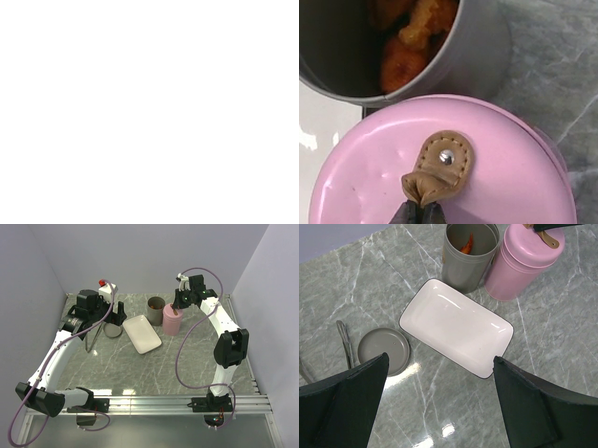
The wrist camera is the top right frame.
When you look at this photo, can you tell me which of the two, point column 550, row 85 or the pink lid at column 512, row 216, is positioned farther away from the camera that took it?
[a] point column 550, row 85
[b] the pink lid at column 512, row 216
[a]
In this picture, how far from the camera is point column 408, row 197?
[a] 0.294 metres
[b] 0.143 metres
[b]
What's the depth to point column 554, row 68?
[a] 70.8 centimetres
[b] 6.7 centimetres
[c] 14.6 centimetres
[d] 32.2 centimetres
[d]
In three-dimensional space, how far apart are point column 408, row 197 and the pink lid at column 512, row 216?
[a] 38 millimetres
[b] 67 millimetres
[a]
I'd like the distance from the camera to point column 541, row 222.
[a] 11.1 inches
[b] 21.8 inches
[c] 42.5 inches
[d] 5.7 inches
[d]
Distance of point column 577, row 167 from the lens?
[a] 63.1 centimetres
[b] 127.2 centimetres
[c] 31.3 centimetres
[c]
